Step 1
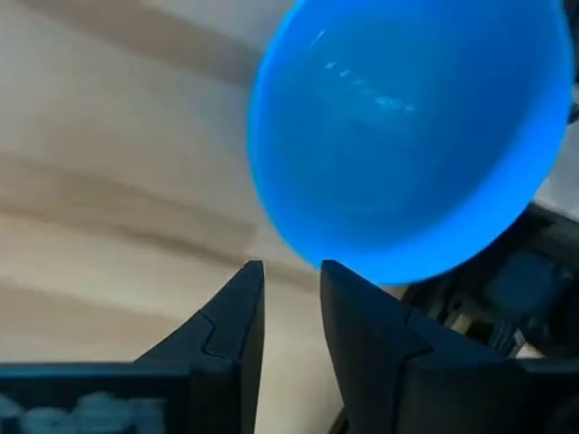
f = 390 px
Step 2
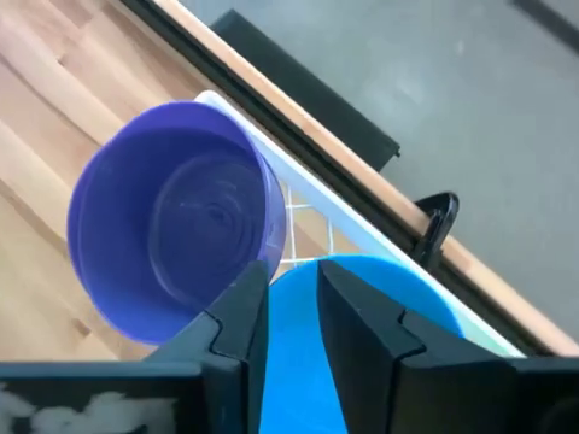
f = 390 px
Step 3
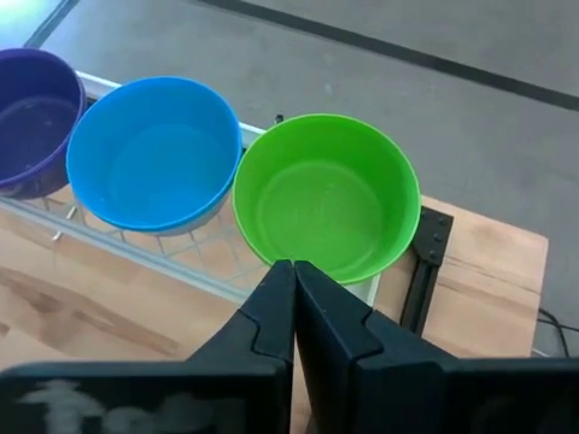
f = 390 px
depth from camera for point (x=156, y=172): Approximately 29.4 centimeters.
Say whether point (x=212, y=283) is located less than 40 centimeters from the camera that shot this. Yes.
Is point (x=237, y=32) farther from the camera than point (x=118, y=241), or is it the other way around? Point (x=237, y=32).
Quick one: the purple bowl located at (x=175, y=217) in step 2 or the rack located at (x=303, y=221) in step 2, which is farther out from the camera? The rack.
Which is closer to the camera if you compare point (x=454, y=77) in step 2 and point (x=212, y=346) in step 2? Point (x=212, y=346) in step 2.
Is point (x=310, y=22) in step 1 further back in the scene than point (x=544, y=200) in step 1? No.
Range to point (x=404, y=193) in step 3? Approximately 26.9 centimeters.
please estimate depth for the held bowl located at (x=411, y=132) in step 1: Approximately 18.0 centimeters.
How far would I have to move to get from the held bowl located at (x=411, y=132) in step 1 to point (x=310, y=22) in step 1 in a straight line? Approximately 6.6 centimeters.
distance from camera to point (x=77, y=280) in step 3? Approximately 42.2 centimeters.
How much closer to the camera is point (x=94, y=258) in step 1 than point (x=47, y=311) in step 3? 23.7 centimeters.
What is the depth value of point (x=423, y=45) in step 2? Approximately 133.9 centimeters.
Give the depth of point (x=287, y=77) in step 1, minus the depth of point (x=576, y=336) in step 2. -108.8 centimeters.
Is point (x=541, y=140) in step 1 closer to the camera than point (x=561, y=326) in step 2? Yes.
